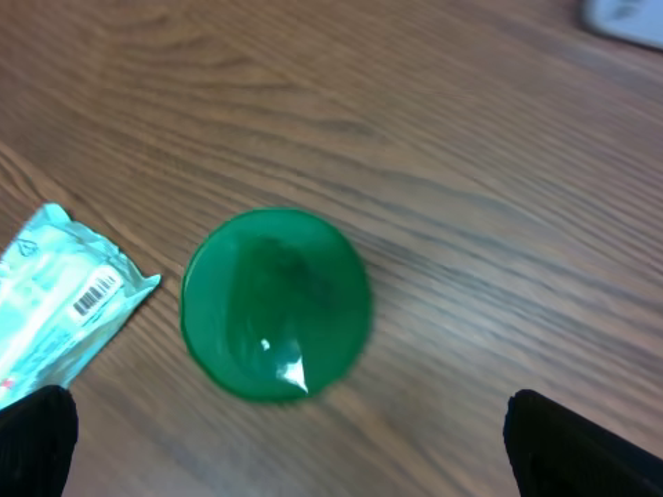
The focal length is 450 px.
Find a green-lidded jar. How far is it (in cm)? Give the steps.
Position in the image: (276, 305)
Endpoints: (276, 209), (276, 401)
Span in the image = 401 - 209 = 192 px
Real span ≈ 6.3 cm
Depth = focal length * real span / span in the image = 450 * 6.3 / 192 = 14.8 cm
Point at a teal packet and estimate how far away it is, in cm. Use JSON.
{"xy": [62, 291], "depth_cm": 22.8}
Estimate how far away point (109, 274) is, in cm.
23.1
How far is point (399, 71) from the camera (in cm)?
24.5
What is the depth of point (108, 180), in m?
0.26
